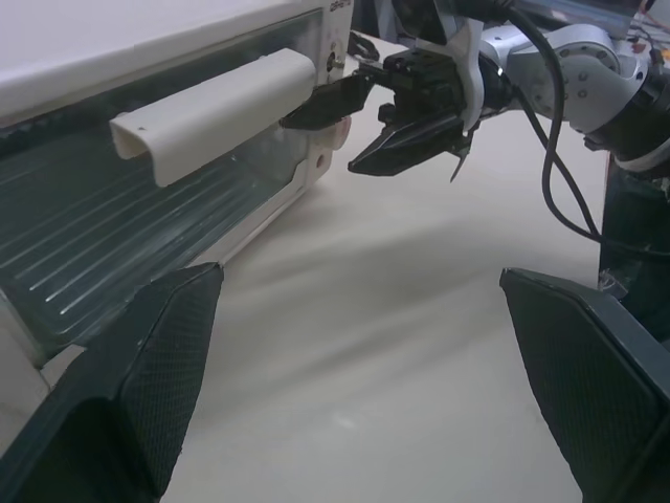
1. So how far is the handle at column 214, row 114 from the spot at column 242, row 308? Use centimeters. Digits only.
15.0
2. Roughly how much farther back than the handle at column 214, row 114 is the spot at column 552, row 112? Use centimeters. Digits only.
9.5
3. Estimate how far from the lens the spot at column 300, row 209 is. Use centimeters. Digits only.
37.4
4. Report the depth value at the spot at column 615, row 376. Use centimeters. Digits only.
6.3
